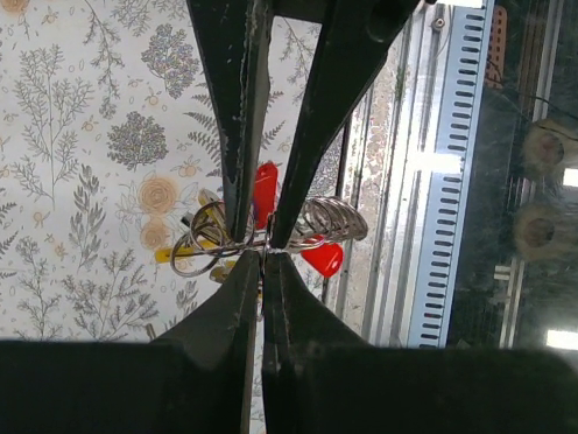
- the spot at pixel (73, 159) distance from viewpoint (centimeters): 45.4
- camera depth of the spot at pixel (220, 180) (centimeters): 46.2
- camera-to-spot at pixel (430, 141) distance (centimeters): 46.7
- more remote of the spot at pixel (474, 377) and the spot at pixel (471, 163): spot at pixel (471, 163)
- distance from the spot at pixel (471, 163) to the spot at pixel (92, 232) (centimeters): 39.6
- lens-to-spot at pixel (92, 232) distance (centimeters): 46.0
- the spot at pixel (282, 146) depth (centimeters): 46.1
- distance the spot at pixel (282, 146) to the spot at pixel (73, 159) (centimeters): 21.5
